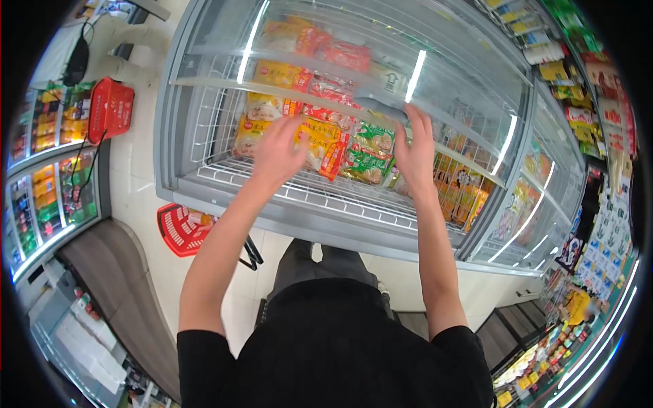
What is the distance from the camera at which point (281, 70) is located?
0.69m

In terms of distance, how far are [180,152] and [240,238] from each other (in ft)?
1.19

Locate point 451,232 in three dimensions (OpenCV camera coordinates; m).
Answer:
(0.466, 0.091, 0.672)

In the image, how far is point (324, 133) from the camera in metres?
0.85

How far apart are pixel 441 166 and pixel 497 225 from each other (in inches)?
17.47

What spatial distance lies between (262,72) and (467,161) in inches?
31.56

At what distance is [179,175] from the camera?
48.9 cm

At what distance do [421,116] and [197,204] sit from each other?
1.834ft

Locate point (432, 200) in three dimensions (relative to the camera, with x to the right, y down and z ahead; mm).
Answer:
(183, -12, 326)

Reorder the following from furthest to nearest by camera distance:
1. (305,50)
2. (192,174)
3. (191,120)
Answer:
1. (305,50)
2. (192,174)
3. (191,120)

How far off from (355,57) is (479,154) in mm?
850

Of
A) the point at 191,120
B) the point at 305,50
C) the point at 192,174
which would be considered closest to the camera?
the point at 191,120

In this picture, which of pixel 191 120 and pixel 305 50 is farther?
pixel 305 50

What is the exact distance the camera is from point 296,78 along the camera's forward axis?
71.5 centimetres

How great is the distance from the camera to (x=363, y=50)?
715 millimetres

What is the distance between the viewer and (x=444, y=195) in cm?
92.1

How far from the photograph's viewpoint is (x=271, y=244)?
1403 mm

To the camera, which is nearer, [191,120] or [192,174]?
[191,120]

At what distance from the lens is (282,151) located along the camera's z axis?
313mm

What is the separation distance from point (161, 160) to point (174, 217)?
0.83 meters

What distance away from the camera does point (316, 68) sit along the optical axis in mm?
709

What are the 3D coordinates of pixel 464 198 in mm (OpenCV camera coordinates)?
(613, -42, 775)
